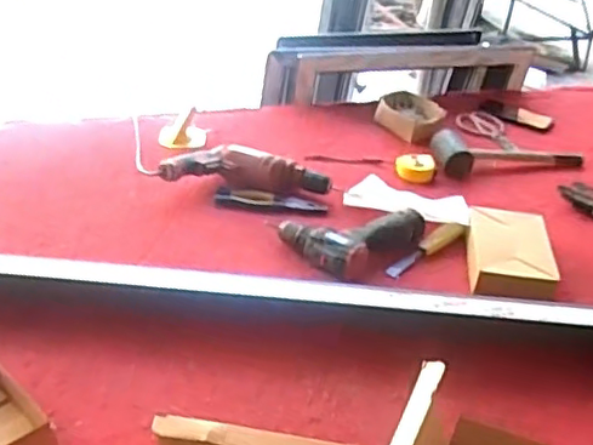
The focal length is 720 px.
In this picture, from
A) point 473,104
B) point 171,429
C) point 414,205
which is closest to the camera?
point 171,429

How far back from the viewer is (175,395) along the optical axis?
33.89 inches

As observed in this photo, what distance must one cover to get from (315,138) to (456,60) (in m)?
0.461

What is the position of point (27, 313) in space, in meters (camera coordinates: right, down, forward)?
(-0.351, 0.118, 0.916)

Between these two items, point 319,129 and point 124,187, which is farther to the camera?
point 319,129

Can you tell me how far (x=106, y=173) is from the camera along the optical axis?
126.6 centimetres

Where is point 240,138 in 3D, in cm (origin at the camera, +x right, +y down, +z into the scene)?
(-11.3, -16.9, 144.5)

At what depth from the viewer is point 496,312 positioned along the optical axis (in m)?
0.927

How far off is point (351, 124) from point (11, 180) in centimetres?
69.1

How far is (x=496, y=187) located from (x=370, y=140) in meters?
0.282

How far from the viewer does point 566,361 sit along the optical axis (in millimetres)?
906

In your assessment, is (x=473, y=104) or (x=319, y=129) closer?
(x=319, y=129)

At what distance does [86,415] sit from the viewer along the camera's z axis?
824mm

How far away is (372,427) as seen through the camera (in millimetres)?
818

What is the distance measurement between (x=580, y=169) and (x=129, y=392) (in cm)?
103.3

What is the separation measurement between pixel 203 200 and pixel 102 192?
17.5 centimetres

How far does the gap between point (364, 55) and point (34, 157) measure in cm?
74.7

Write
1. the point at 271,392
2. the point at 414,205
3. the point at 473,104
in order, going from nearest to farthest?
the point at 271,392 < the point at 414,205 < the point at 473,104

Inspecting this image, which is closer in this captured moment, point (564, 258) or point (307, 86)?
point (564, 258)

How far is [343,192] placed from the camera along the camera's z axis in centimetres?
128.4

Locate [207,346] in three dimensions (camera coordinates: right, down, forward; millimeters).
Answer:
(-114, 160, 919)

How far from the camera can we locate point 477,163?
139.3cm

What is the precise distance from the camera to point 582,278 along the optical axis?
1.127 meters
